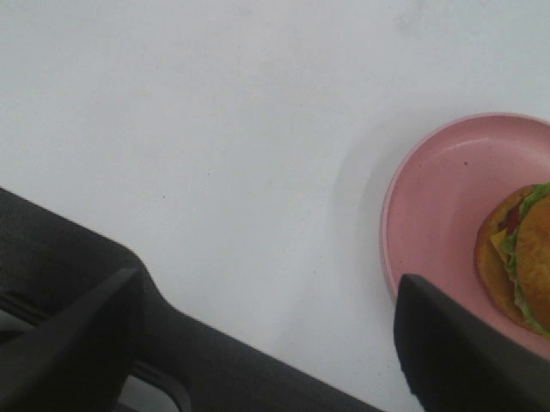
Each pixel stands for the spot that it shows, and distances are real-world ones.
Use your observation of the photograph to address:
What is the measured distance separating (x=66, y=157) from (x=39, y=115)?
0.044 metres

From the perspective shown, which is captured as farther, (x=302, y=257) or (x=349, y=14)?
(x=349, y=14)

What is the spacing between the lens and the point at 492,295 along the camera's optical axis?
0.985 feet

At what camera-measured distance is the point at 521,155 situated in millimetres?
348

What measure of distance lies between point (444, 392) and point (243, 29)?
341mm

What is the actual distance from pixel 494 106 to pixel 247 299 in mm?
263

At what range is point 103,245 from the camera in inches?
12.62

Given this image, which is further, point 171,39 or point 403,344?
point 171,39

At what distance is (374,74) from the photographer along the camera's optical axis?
372 millimetres

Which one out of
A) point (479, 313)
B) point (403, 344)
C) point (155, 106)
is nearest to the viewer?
point (403, 344)

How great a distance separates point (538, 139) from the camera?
34.5 cm

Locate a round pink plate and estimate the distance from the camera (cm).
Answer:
(430, 197), 33.4 cm

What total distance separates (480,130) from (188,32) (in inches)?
10.05

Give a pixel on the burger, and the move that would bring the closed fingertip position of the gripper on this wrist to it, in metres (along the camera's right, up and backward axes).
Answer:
[524,262], offset (0.150, -0.012, -0.140)

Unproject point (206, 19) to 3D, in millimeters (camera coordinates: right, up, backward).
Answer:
(-60, 149, -377)

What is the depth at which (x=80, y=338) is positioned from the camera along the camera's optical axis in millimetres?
78

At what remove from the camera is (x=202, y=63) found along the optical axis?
36.5cm

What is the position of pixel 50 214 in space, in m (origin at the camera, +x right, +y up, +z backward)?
(-0.169, -0.018, -0.325)

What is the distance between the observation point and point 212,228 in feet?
1.070
